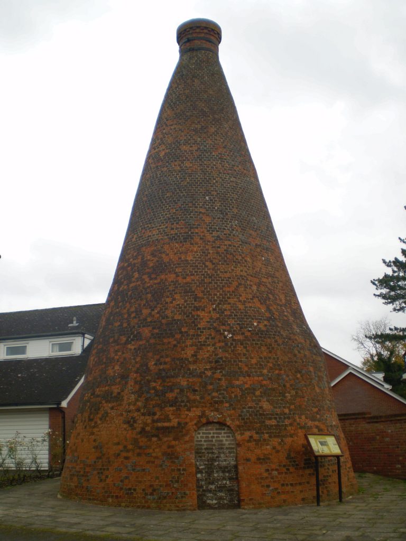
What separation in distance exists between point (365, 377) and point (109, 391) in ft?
49.1

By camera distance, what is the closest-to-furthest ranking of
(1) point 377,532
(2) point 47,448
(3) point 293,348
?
1. (1) point 377,532
2. (3) point 293,348
3. (2) point 47,448

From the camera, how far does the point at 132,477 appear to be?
1083 cm

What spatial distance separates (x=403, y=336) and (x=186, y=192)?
21392 millimetres

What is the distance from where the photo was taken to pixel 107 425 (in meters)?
11.6

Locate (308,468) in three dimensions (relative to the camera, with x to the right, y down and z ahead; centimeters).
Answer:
(223, 420, 1112)

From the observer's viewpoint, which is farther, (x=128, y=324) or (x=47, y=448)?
(x=47, y=448)

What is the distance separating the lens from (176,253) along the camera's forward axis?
1283 centimetres

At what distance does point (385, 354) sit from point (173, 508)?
48018mm

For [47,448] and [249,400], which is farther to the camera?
[47,448]

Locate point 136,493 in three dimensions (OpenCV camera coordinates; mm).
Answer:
(-1349, 4543, 10695)

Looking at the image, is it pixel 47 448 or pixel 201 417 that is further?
pixel 47 448

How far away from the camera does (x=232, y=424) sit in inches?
428

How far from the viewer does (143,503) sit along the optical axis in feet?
34.7

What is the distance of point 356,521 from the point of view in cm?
916

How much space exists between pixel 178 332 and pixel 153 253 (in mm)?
2377

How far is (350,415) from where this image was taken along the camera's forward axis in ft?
51.0

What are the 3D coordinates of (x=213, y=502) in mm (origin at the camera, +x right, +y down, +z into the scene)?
(205, 4608, 10453)

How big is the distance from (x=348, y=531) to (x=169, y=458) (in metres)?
3.79

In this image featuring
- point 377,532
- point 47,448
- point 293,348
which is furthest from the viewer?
point 47,448

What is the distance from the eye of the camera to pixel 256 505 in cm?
1043

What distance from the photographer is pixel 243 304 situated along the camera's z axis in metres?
12.2

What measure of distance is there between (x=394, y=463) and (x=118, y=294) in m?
9.16
